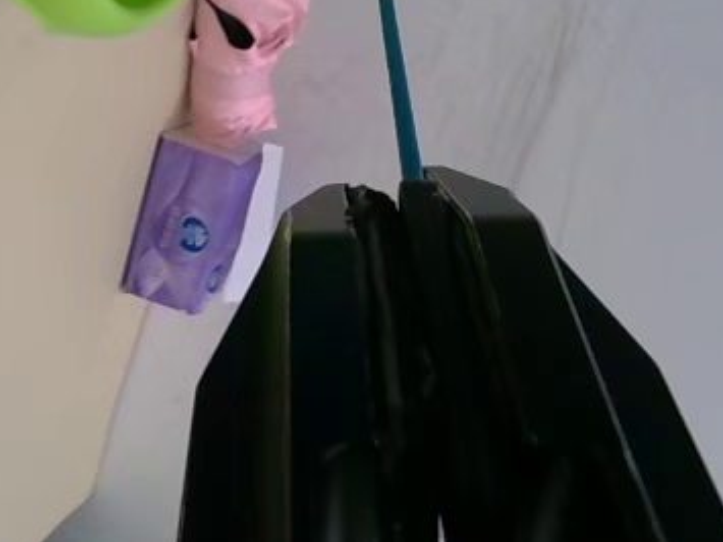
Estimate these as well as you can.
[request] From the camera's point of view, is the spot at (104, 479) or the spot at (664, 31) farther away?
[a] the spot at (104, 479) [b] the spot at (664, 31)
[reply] a
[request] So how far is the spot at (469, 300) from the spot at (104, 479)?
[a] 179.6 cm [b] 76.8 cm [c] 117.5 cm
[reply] b
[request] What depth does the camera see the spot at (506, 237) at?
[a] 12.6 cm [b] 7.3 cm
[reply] b
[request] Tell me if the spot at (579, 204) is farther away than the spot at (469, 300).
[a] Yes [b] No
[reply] a
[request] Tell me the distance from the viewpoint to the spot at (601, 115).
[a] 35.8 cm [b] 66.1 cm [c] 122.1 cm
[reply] b
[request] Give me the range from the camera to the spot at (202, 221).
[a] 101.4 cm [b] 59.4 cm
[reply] b
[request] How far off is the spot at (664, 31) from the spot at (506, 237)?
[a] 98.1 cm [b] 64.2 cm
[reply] b
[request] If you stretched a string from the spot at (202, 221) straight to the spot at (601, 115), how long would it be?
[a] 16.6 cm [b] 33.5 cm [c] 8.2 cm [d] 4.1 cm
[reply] b
